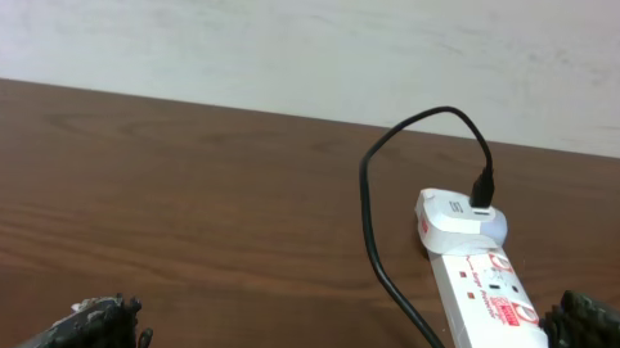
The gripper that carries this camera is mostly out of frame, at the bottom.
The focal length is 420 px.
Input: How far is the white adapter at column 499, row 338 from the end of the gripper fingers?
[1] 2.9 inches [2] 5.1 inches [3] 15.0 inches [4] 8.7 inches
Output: 4
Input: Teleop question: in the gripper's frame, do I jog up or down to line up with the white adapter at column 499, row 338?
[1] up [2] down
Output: 2
